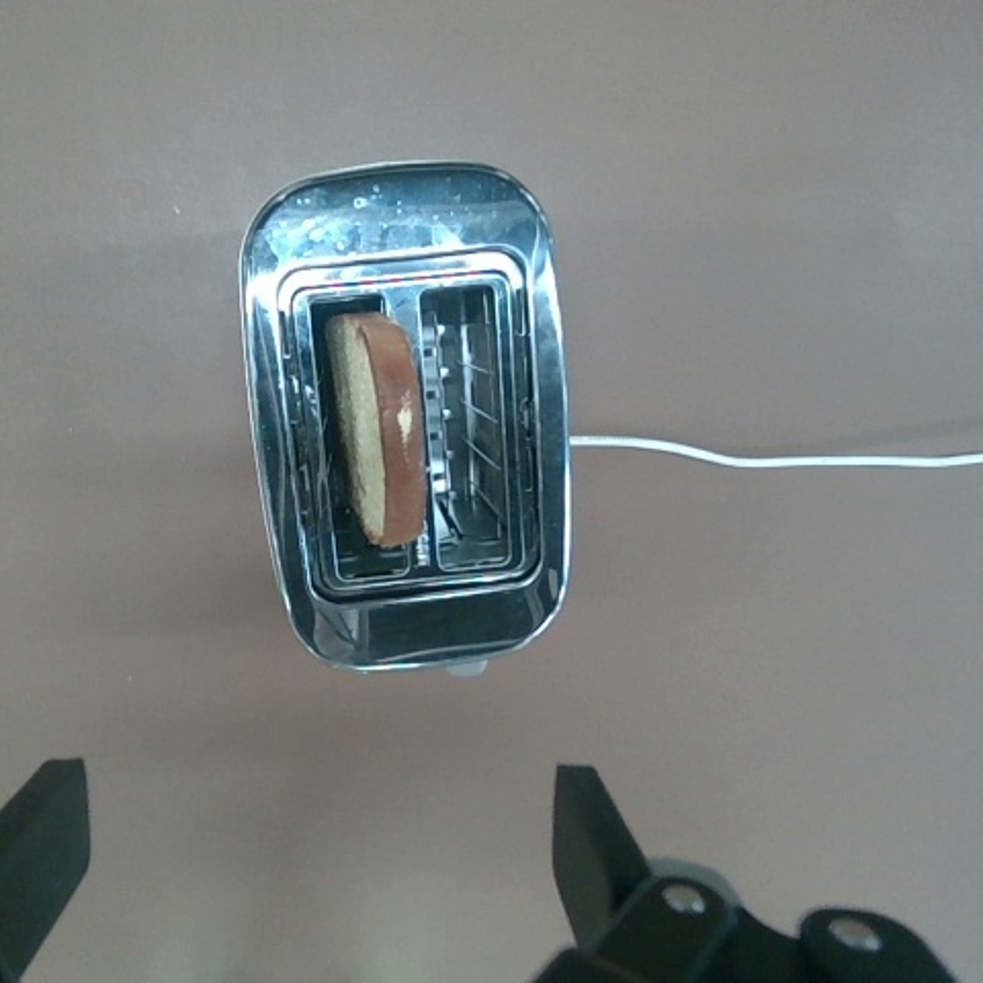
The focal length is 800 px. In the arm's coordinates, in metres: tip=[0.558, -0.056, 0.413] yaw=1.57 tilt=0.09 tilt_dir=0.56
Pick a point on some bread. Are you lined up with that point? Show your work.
Bread: at (379, 394)
Spot straight below the gripper: (333, 523)
Offset right in the image ~ 0.021 m
Offset up in the image ~ 0.069 m
Image right, in the arm's axes = (cos(yaw), sin(yaw)) = (cos(1.57), sin(1.57)) = (0.001, 1.000)
Image up, in the arm's axes = (-sin(yaw), cos(yaw)) = (-1.000, 0.001)
Move = offset right * image right + offset up * image up = 0.021 * (0.001, 1.000) + 0.069 * (-1.000, 0.001) = (-0.069, 0.021) m
Goal = tip + move = (0.558, -0.056) + (-0.069, 0.021) = (0.489, -0.035) m
Length of the move = sqrt((-0.069)**2 + 0.021**2) = 0.072 m
Lined up (within 0.02 m)? 0.072 >= 0.02, so no
